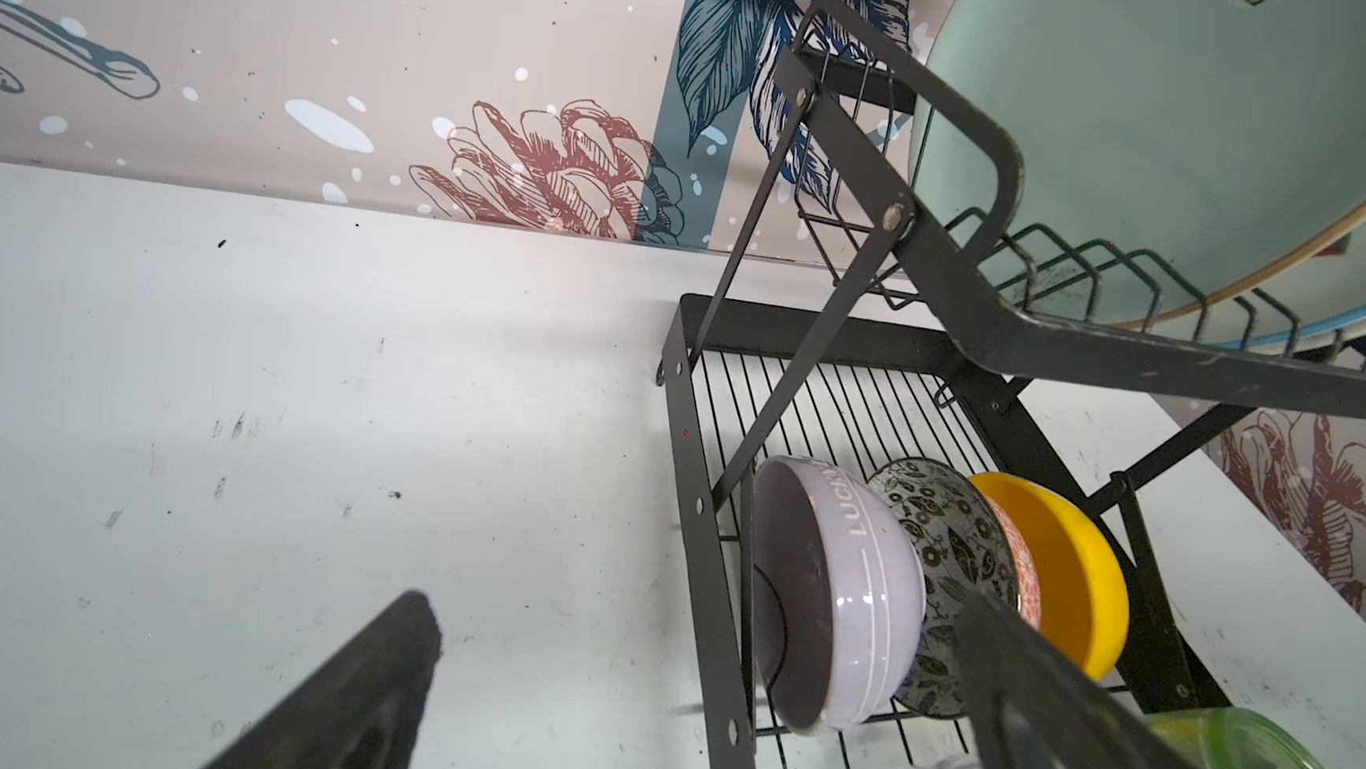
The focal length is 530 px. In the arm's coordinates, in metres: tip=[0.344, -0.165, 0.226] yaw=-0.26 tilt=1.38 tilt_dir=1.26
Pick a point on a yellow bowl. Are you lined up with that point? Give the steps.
Yellow bowl: at (1083, 584)
Going straight down, the gripper lands: below the picture
Offset right in the picture: about 0.233 m
Offset up in the picture: about 0.084 m
Picture right, in the arm's axes = (cos(yaw), sin(yaw)) = (cos(-0.26), sin(-0.26)) = (0.966, -0.257)
Picture up, in the arm's axes = (-sin(yaw), cos(yaw)) = (0.257, 0.966)
Move = offset right * picture right + offset up * picture up = 0.233 * (0.966, -0.257) + 0.084 * (0.257, 0.966) = (0.247, 0.021) m
Goal = tip + move = (0.344, -0.165) + (0.247, 0.021) = (0.591, -0.144) m
Distance to move = sqrt(0.247^2 + 0.021^2) = 0.248 m
Lined up (within 0.02 m)? 0.248 >= 0.02, so no
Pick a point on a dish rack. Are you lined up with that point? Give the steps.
Dish rack: at (855, 392)
Going straight down, the gripper lands: below the picture
Offset right in the picture: about 0.215 m
Offset up in the picture: about 0.288 m
Picture right, in the arm's axes = (cos(yaw), sin(yaw)) = (cos(-0.26), sin(-0.26)) = (0.966, -0.257)
Picture up, in the arm's axes = (-sin(yaw), cos(yaw)) = (0.257, 0.966)
Move = offset right * picture right + offset up * picture up = 0.215 * (0.966, -0.257) + 0.288 * (0.257, 0.966) = (0.282, 0.223) m
Goal = tip + move = (0.344, -0.165) + (0.282, 0.223) = (0.626, 0.058) m
Distance to move = sqrt(0.282^2 + 0.223^2) = 0.360 m
Lined up (within 0.02 m)? 0.360 >= 0.02, so no
